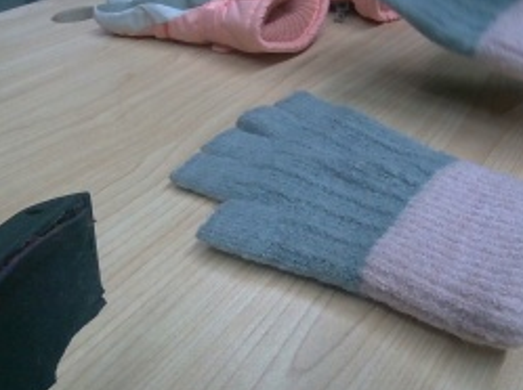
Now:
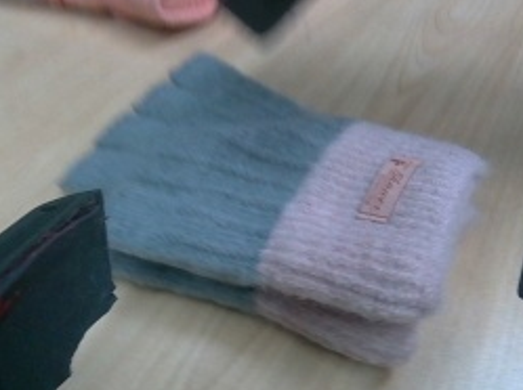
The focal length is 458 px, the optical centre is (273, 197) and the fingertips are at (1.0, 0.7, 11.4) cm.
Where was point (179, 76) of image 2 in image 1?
[280, 102]
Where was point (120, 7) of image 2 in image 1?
[221, 38]
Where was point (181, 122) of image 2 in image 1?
[281, 136]
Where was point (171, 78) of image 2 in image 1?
[272, 102]
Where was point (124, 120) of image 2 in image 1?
[227, 132]
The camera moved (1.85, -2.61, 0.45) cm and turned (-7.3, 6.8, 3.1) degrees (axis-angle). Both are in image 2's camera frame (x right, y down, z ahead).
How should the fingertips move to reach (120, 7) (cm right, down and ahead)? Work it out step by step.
Same point in image 1: (221, 38)
Lens distortion: small
With the camera's turn undone = (221, 38) rotated by (7.3, -6.8, -3.1) degrees = (149, -31)
Parallax in y = -31 - 7 = -38 px
Pixels from centre = -31 - 197 = -228 px
Depth = (focal length * move down - pixels from centre * move ahead) / parallax = (458 * (-2.61) - (-228) * 0.45) / (-38) = (-1195.38 - (-102.6)) / (-38) = -1092.78 / (-38) = 28.8 cm
Right of the camera = (x - centre x) * depth / focal length = (120 - 273) * 28.8 / 458 = -9.6 cm
Down from the camera = (y - centre y) * depth / focal length = (7 - 197) * 28.8 / 458 = -11.9 cm
From the fingertips = (right, down, depth) - fingertips = (-9.6, -11.9, 28.8) - (1.0, 0.7, 11.4) = (-10.6, -12.6, 17.4) cm
Would the fingertips close on that exact spot? no
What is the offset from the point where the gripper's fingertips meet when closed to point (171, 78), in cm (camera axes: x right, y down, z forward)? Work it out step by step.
Same point in image 1: (272, 102)
Lens distortion: small
With the camera's turn undone = (272, 102) rotated by (7.3, -6.8, -3.1) degrees = (209, 40)
Parallax in x = 209 - 171 = 38 px
Pixels from centre = 209 - 273 = -64 px
Depth = (focal length * move right - pixels from centre * move ahead) / parallax = (458 * 1.85 - (-64) * 0.45) / 38 = (847.3 - (-28.8)) / 38 = 876.1 / 38 = 23.1 cm
Right of the camera = (x - centre x) * depth / focal length = (171 - 273) * 23.1 / 458 = -5.1 cm
Down from the camera = (y - centre y) * depth / focal length = (78 - 197) * 23.1 / 458 = -6.0 cm
From the fingertips = (right, down, depth) - fingertips = (-5.1, -6.0, 23.1) - (1.0, 0.7, 11.4) = (-6.1, -6.7, 11.7) cm
Would the fingertips close on that exact spot? no
